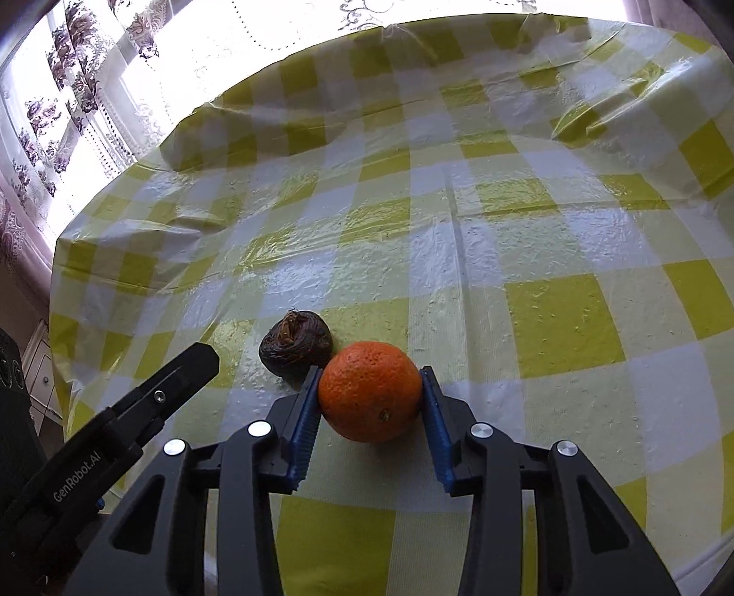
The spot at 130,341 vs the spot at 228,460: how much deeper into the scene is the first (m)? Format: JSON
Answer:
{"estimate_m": 0.215}
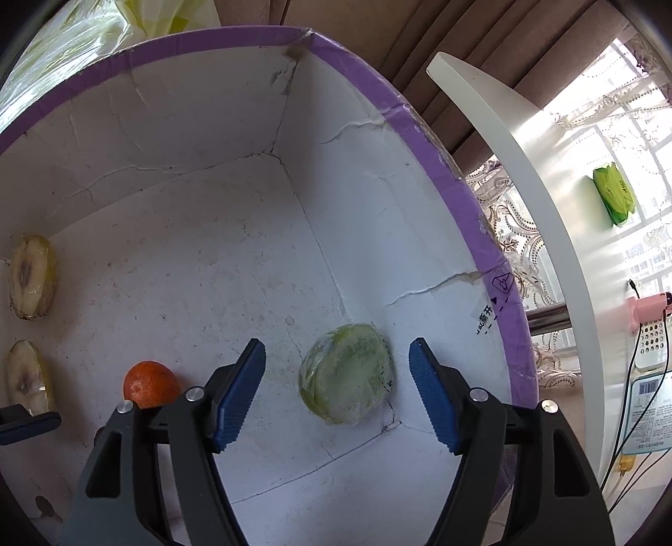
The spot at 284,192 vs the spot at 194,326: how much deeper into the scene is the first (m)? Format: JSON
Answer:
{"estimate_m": 0.045}
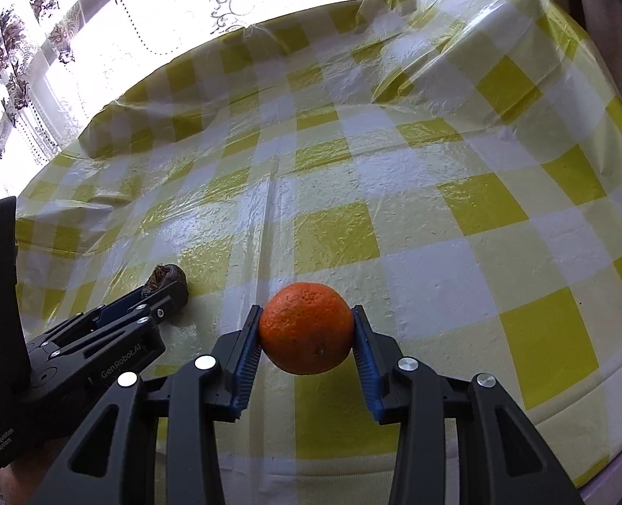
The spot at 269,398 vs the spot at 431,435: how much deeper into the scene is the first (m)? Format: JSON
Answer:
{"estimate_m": 0.079}
